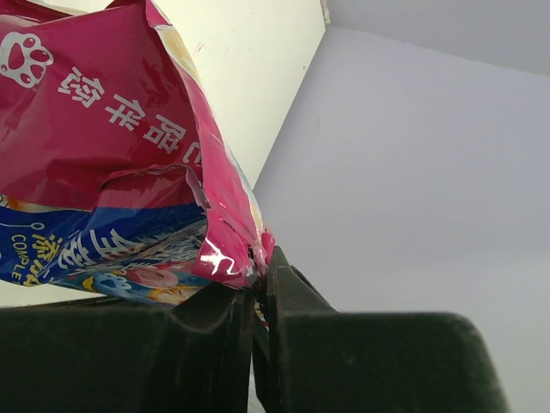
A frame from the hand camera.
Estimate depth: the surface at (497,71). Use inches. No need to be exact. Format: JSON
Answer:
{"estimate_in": 30}
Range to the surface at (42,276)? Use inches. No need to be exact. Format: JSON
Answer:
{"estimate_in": 6}
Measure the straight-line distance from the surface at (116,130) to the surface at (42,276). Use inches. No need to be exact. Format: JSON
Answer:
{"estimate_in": 3}
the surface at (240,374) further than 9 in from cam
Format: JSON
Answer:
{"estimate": false}
